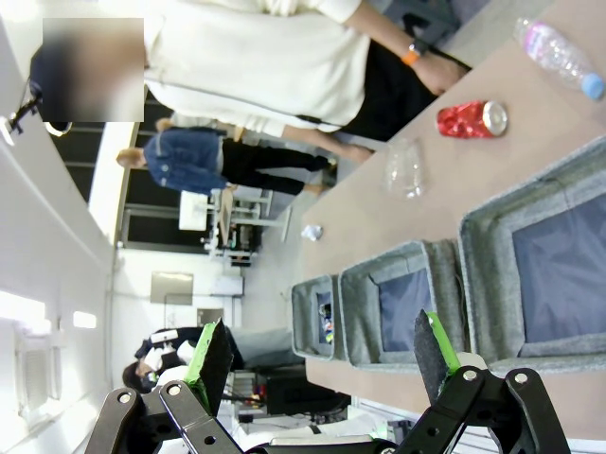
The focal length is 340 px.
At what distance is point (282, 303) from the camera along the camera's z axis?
3.963 metres

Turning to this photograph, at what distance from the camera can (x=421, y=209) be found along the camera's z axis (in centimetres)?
64.9

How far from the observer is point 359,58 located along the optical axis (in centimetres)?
66.4

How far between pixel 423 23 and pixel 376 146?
39.36 inches

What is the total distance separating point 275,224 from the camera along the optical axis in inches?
174.89

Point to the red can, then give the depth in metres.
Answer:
(471, 119), 0.477 metres

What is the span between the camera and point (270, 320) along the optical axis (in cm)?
437.5

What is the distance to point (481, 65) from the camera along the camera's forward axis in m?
0.492

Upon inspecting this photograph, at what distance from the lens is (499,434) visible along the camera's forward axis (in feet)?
0.280

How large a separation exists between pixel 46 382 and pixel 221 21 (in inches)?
123.51

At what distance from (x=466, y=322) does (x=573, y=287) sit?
7.90 inches

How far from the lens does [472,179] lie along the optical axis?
525mm

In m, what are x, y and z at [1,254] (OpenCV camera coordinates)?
(-2.071, 0.140, 1.741)

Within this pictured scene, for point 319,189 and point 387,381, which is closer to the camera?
point 387,381

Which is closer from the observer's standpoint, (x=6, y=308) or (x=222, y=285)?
(x=6, y=308)

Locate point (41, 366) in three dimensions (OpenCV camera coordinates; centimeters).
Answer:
(-220.1, 111.8, 218.5)

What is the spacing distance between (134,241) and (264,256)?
2423mm

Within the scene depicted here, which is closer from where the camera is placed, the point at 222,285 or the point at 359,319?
the point at 359,319
